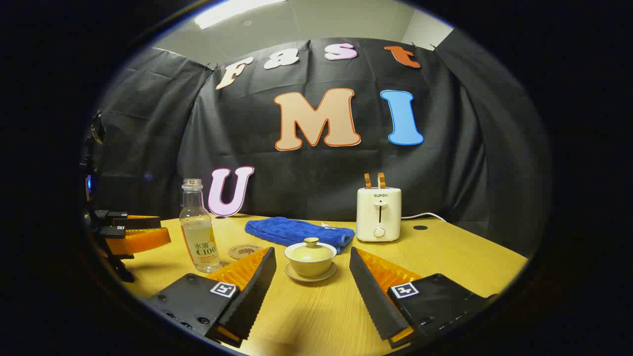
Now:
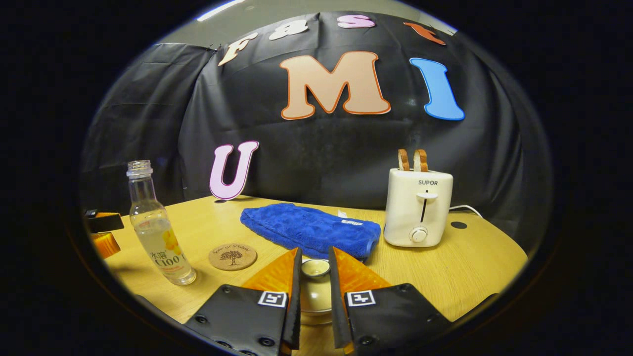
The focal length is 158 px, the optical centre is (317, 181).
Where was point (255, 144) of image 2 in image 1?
[251, 169]
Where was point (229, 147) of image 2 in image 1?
[227, 171]
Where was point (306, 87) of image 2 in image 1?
[295, 122]
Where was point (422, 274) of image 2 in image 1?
[384, 257]
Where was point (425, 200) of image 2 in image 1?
[380, 207]
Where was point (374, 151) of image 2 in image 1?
[348, 175]
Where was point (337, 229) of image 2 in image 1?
[321, 231]
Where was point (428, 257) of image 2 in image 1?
[390, 248]
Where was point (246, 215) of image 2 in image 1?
[250, 226]
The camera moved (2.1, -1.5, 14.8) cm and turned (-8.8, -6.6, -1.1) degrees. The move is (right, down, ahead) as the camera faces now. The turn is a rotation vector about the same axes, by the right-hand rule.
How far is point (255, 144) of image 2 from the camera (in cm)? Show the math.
In image 1: (251, 169)
Lens distortion: too large to triangulate
Depth ≈ 64.1 cm
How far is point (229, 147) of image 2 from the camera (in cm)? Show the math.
In image 1: (227, 171)
Lens distortion: too large to triangulate
Depth ≈ 68.3 cm
